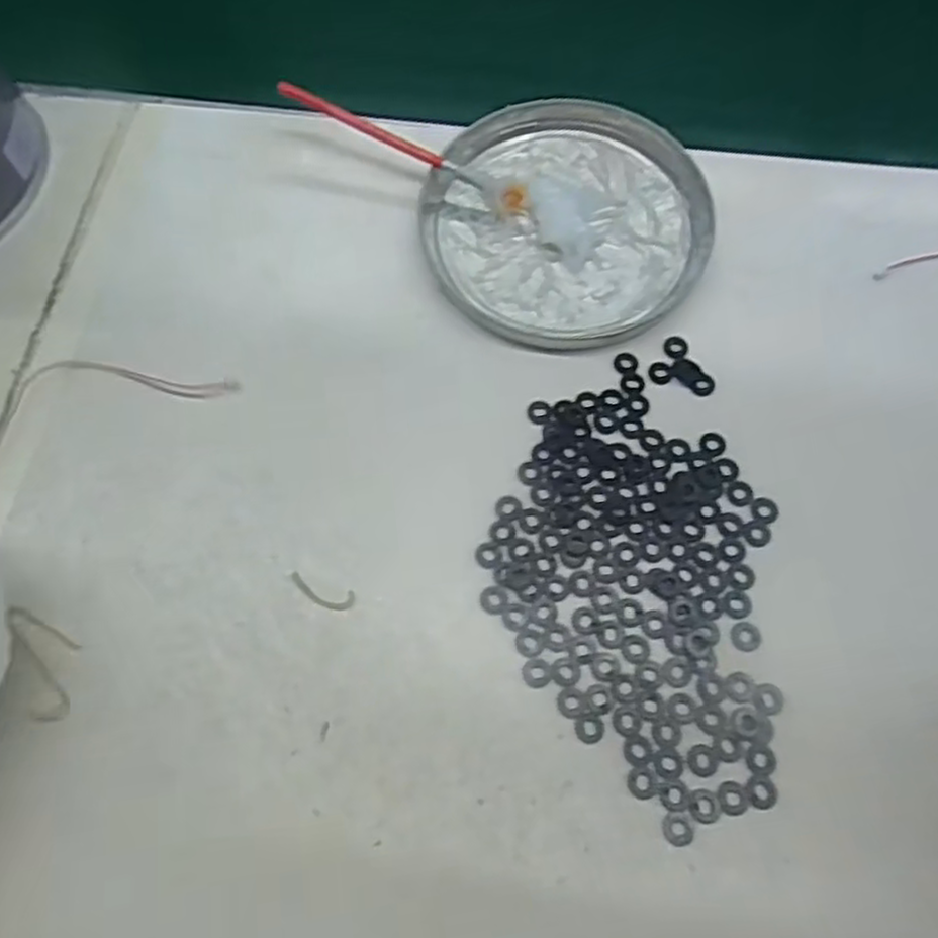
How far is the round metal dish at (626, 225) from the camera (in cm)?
34.1
